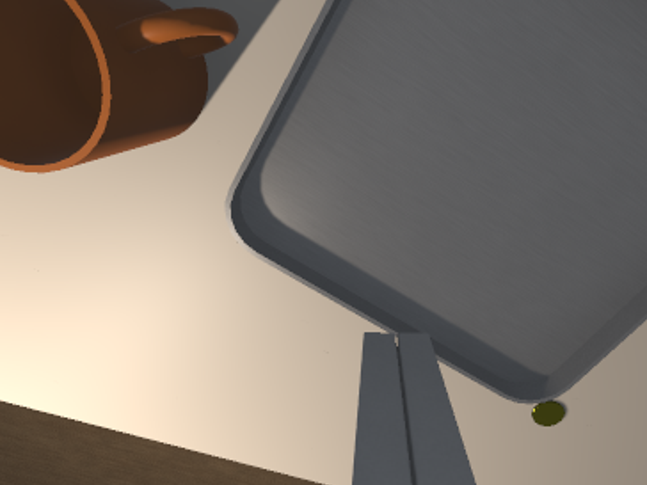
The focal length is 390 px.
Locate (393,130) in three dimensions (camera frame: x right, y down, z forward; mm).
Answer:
(42, -65, 221)

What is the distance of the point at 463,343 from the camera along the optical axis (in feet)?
0.886

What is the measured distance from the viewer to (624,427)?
0.923 ft

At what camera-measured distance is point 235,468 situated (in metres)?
1.543

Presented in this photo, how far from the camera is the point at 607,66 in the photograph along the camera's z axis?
0.624 ft

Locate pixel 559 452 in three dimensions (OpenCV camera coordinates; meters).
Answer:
(0.191, 0.168, 0.300)

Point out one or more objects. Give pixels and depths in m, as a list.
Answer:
- coin (548,413): 0.284 m
- mug (43,63): 0.218 m
- tray (518,135): 0.211 m

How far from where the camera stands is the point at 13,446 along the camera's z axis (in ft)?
5.428

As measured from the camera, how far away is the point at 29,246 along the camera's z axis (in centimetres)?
29.4

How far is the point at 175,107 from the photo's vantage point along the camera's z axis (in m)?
0.204

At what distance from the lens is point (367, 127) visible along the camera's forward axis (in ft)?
0.732
